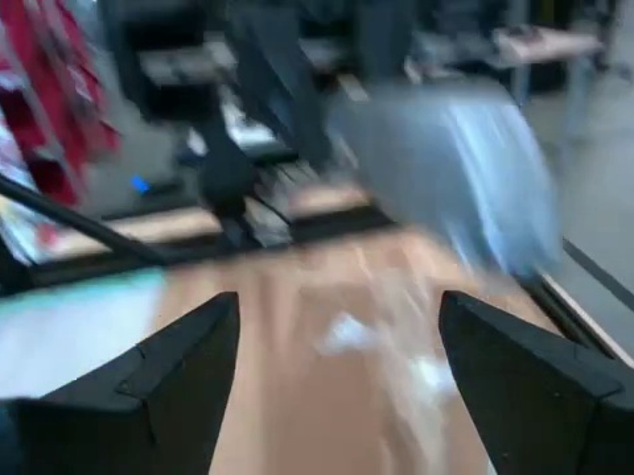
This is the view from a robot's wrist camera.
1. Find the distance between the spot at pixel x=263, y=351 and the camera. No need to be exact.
512 millimeters.
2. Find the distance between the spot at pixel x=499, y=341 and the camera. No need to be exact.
81 millimeters.
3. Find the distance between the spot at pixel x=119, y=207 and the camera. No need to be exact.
920 millimeters.
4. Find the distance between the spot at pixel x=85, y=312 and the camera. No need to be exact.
613 millimeters.
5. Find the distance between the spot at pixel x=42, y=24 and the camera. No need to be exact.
2242 millimeters.
